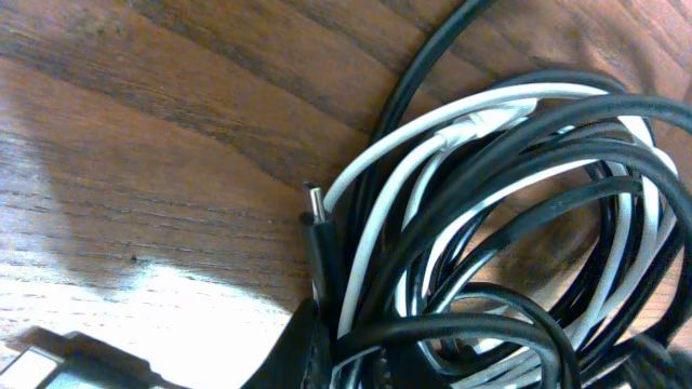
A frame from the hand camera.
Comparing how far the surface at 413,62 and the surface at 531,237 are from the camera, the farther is the surface at 531,237.
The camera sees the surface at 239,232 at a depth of 80 millimetres.
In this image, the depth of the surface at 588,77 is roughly 96 millimetres.
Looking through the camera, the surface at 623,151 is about 75 millimetres away.
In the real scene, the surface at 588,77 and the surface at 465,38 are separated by 44 millimetres, point to point.
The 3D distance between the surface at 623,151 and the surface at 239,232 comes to 86 millimetres.
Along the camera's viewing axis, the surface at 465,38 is 79 millimetres out.
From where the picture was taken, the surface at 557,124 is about 69 millimetres away.
